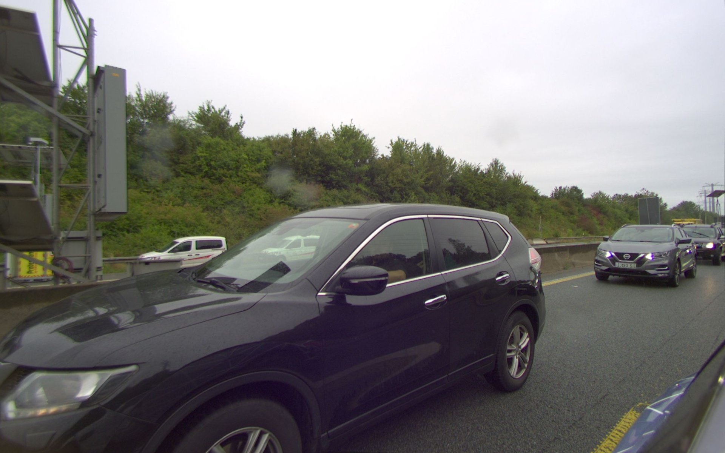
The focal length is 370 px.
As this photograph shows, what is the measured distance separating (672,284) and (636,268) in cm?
92

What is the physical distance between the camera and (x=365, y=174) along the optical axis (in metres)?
46.9

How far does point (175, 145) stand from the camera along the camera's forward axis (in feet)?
112

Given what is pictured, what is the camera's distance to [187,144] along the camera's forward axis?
110 ft

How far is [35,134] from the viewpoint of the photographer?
90.7 feet

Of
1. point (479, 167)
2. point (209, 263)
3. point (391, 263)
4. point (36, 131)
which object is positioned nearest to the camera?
point (209, 263)

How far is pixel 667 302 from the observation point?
722 cm

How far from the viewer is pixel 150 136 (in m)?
31.4

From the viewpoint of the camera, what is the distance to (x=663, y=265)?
922 centimetres

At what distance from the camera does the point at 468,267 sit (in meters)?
4.54

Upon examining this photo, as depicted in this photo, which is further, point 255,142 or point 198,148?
point 255,142

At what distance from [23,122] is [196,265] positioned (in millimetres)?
35095

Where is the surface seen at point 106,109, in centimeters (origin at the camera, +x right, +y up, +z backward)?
(-359, 155, -536)

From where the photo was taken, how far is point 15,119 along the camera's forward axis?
27.1 meters

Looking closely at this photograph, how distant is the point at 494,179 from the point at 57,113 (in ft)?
195

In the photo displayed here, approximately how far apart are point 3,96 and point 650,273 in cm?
1336

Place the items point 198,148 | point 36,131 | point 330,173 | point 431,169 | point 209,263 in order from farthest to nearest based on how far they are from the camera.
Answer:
point 431,169, point 330,173, point 198,148, point 36,131, point 209,263

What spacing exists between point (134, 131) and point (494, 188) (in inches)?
1898

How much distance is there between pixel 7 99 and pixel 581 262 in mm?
16561

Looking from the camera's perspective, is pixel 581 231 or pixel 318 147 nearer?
pixel 318 147

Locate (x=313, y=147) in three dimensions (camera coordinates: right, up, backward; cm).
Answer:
(-461, 760, -3962)

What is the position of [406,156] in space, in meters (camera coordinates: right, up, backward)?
(6.35, 8.28, -49.12)

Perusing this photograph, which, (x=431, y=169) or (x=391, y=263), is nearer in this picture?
(x=391, y=263)
